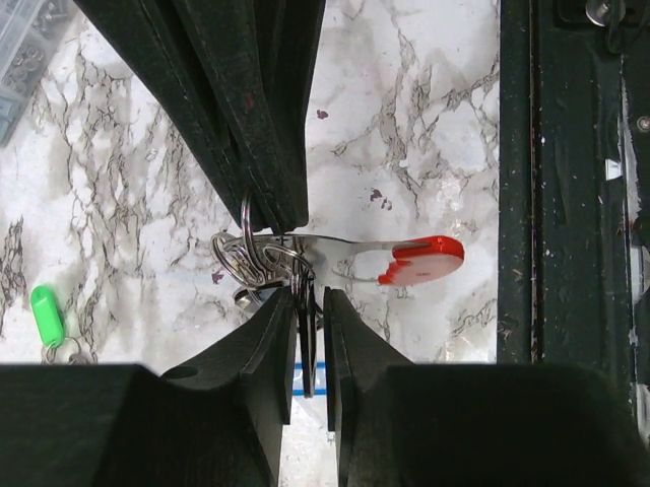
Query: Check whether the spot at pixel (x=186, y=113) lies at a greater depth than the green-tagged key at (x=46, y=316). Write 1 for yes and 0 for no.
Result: 0
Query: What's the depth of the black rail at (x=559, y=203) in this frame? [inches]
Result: 11.8 in, roughly.
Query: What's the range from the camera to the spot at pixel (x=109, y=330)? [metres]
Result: Depth: 0.300 m.
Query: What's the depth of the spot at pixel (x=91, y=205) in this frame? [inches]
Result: Roughly 12.5 in from the viewpoint.
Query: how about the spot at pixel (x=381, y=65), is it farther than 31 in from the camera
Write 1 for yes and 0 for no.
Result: 0
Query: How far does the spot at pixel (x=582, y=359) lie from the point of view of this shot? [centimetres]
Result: I'd estimate 27.9 cm.
